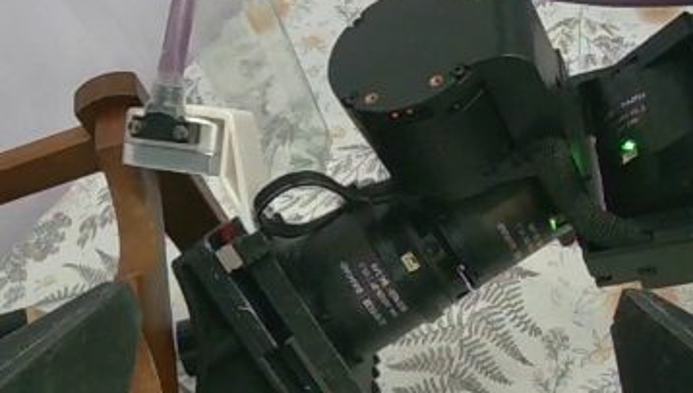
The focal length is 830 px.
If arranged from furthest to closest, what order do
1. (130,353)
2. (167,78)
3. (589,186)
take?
(167,78)
(589,186)
(130,353)

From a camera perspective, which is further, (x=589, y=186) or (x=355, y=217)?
(x=355, y=217)

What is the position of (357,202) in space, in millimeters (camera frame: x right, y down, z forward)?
(5, 2, 321)

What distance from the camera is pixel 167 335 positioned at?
324mm

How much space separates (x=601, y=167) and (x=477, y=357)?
10.50 inches

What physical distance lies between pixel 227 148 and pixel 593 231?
143 mm

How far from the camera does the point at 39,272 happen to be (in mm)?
684

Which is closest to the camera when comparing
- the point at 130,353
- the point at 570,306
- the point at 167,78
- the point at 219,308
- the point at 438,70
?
the point at 130,353

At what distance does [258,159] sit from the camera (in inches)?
14.09

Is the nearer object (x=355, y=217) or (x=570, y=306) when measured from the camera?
(x=355, y=217)

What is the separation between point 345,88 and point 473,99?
42 millimetres

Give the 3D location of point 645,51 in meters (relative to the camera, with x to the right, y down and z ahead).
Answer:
(0.112, -0.054, 0.304)

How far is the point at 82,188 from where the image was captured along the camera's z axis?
2.389 ft

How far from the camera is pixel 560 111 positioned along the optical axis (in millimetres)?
270

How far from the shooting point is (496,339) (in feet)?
1.782

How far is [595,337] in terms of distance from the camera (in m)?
0.526

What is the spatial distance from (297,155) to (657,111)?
1.350ft

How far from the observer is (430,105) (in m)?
0.256

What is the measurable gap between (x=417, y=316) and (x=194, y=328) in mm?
83

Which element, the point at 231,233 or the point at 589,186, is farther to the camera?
the point at 231,233

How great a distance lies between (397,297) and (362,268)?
0.056 ft

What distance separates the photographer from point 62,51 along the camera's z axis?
68.7cm

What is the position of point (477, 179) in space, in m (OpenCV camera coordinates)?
(0.045, -0.006, 0.284)
